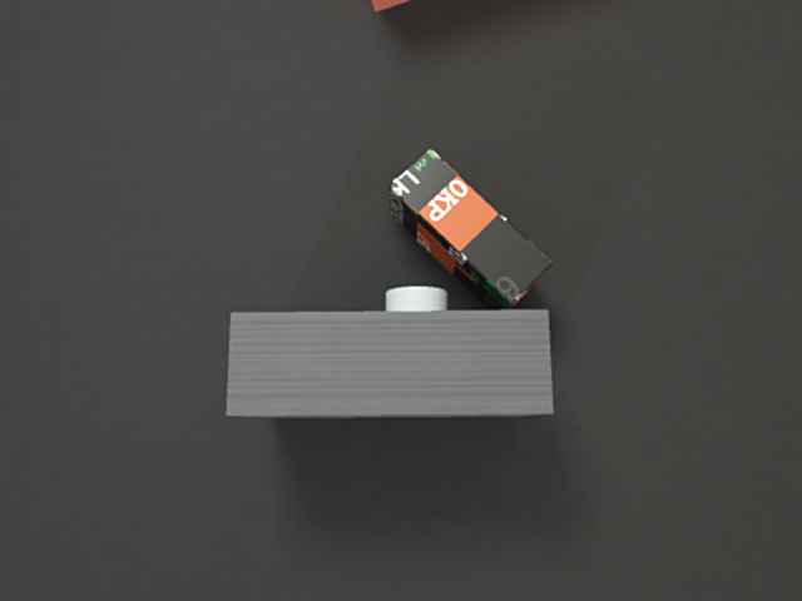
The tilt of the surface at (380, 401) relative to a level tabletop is 0°.
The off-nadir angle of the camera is 11°.
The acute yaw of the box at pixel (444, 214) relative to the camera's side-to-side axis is 45°.
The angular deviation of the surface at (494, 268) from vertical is 90°.
